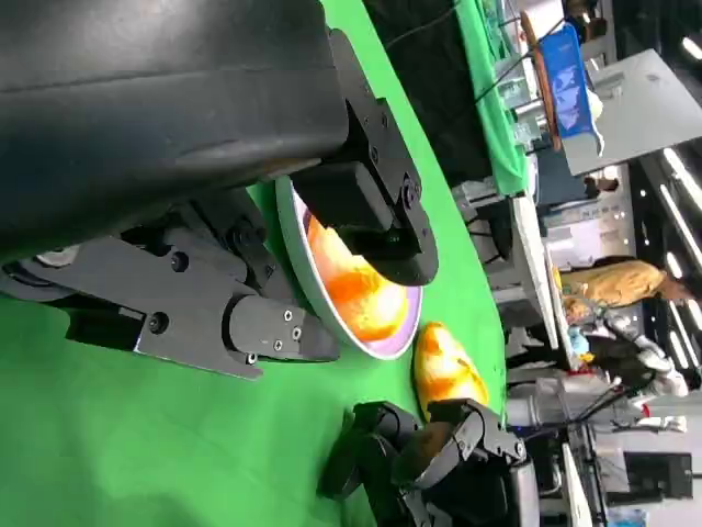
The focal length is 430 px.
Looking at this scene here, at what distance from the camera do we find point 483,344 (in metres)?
0.657

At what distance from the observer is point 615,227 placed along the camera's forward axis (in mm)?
5363

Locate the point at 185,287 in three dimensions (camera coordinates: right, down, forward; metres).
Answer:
(-0.038, 0.005, 0.095)

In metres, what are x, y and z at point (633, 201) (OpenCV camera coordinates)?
(3.412, -0.791, 5.286)

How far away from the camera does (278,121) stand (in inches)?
3.08

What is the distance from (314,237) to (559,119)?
0.968 meters

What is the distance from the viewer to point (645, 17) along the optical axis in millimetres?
5382

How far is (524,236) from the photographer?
3.897 ft

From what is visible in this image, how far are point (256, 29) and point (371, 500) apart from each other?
0.221m

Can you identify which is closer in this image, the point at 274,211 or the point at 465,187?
the point at 274,211

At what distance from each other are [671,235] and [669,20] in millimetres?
2711

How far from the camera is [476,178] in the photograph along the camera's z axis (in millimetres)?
1050

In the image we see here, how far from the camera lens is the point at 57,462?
127 millimetres

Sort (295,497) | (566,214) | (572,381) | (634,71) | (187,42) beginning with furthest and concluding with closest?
(566,214) → (572,381) → (634,71) → (295,497) → (187,42)

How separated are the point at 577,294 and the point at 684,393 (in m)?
0.784

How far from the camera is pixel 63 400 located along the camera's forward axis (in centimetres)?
13.2

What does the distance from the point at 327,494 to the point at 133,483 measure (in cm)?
11.9

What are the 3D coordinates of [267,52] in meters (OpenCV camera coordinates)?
(-0.016, -0.039, 0.078)

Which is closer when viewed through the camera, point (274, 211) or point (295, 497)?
point (295, 497)

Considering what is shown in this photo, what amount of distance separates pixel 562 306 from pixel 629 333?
0.502 metres

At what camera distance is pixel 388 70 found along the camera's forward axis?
0.548 meters

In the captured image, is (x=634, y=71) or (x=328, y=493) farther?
(x=634, y=71)

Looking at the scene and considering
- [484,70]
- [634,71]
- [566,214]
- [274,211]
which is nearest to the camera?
[274,211]
